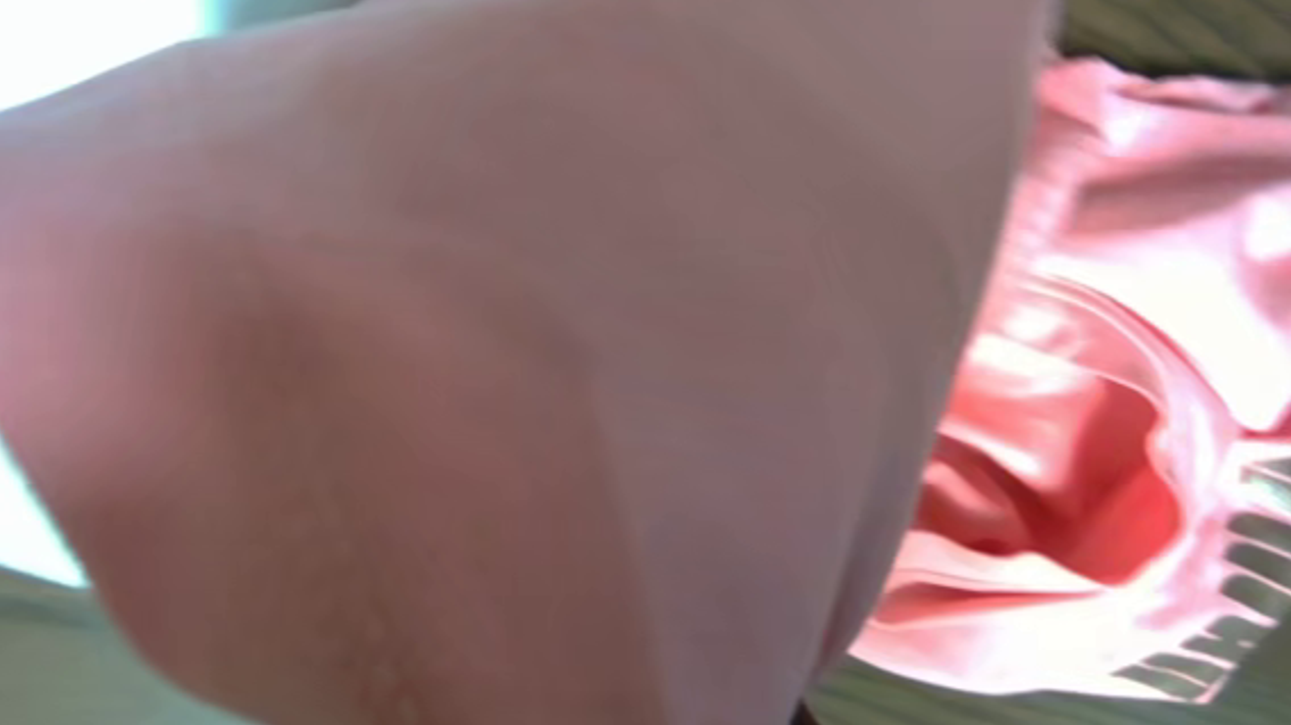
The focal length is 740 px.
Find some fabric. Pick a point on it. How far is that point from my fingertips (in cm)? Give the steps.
Where the fingertips would meet: at (640, 610), depth ≈ 9.5 cm
Fabric: at (1144, 505), depth ≈ 21.3 cm
Forward = object depth − fingertip depth = 21.3 − 9.5 = 11.8 cm
Right of the fingertips ≈ 14.6 cm
Down from the fingertips ≈ 1.2 cm
Straight-line distance = √(forward² + right² + down²) = √(11.8² + 14.6² + 1.2²) = 18.8 cm
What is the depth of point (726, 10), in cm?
16.5
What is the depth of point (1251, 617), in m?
0.26
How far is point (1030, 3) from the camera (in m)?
0.18
